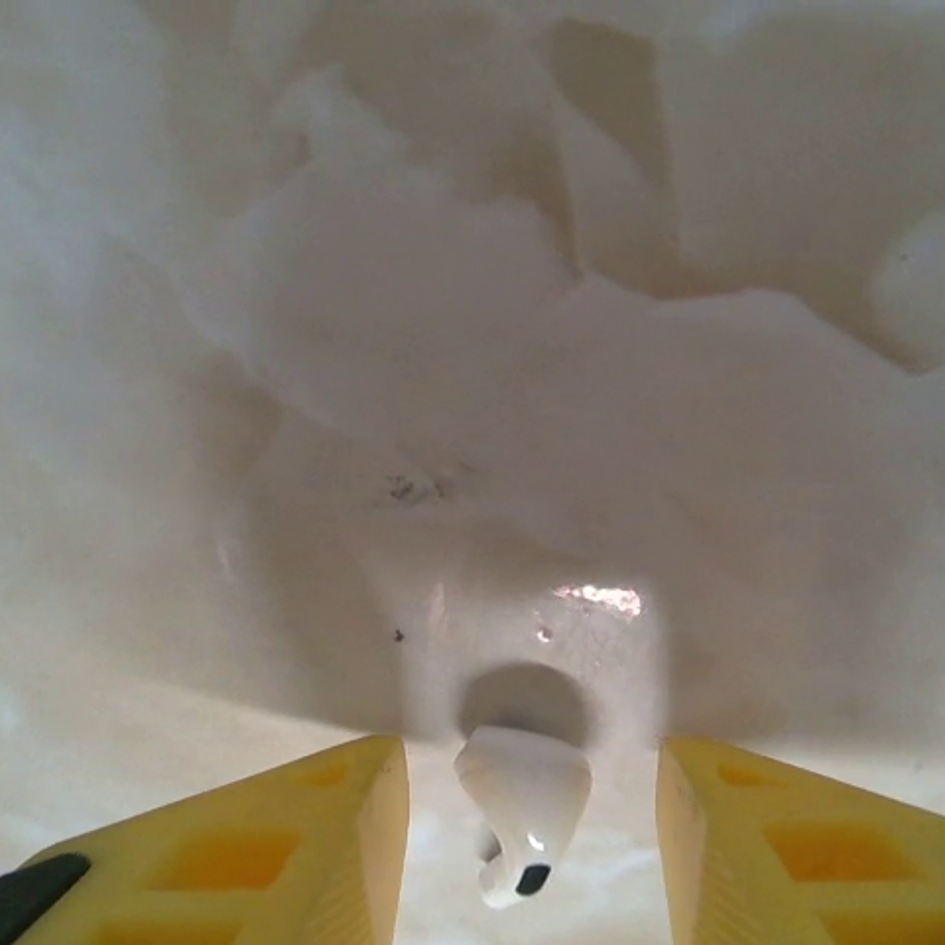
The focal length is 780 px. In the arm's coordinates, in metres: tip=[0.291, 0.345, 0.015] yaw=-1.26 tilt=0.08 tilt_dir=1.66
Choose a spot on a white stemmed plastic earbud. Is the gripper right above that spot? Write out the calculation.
White stemmed plastic earbud: pixel (530, 782)
Going straight down, the gripper lands at: (533, 771)
Error right in the image ≈ 0.000 m
Error up in the image ≈ -0.001 m
Image right, in the arm's axes = (cos(yaw), sin(yaw)) = (cos(-1.26), sin(-1.26)) = (0.306, -0.952)
Image up, in the arm's axes = (-sin(yaw), cos(yaw)) = (0.952, 0.306)
Move = error right × image right + error up × image up = 0.000 × (0.306, -0.952) + (-0.001) × (0.952, 0.306) = (-0.001, 0.000) m
Goal = tip + move = (0.291, 0.345) + (-0.001, 0.000) = (0.290, 0.345) m
Length of the move = √((-0.001)² + 0.000²) = 0.001 m
Lined up (within 0.02 m)? 0.001 < 0.02, so yes
